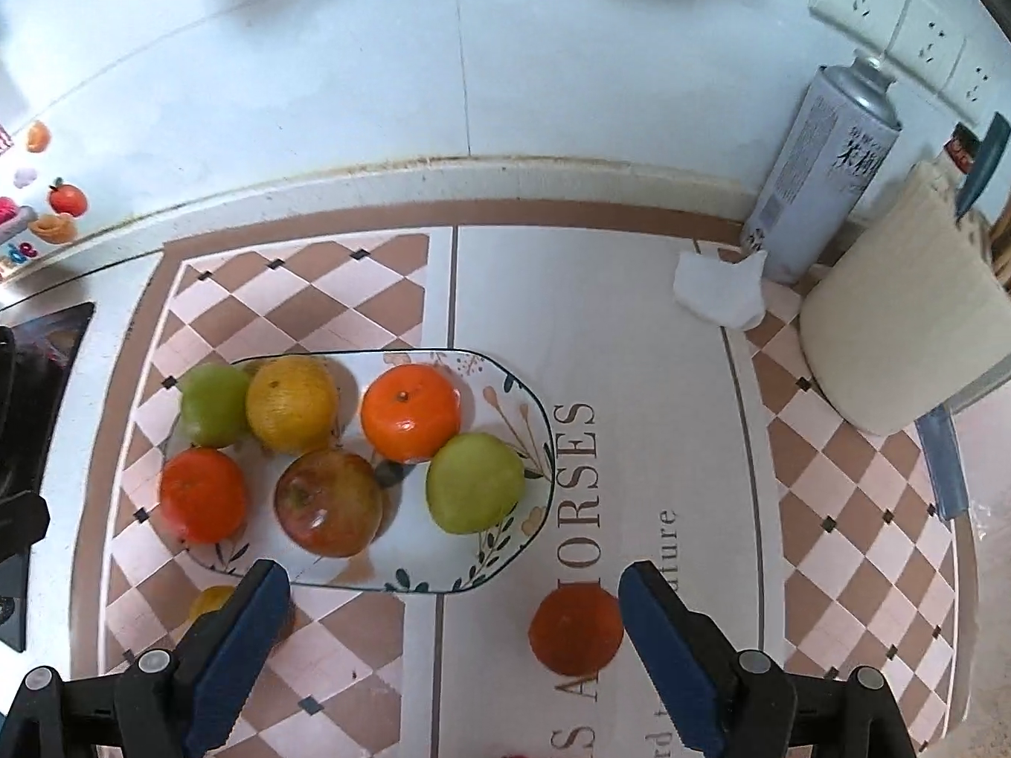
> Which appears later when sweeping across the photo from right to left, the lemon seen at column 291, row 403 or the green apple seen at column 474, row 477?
the lemon
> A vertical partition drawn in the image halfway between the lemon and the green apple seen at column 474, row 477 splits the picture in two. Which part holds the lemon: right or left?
left
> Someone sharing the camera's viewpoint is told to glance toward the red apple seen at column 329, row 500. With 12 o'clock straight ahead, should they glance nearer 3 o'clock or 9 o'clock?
9 o'clock
